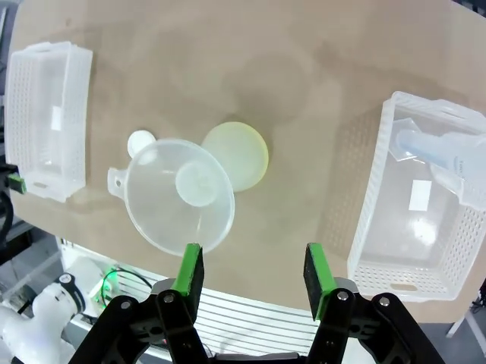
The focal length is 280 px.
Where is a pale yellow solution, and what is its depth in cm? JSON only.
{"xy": [237, 145], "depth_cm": 40.3}
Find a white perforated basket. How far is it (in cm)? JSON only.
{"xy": [48, 79], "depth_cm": 44.9}
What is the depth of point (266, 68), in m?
0.38
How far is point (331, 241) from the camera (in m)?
0.43
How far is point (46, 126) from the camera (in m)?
0.48
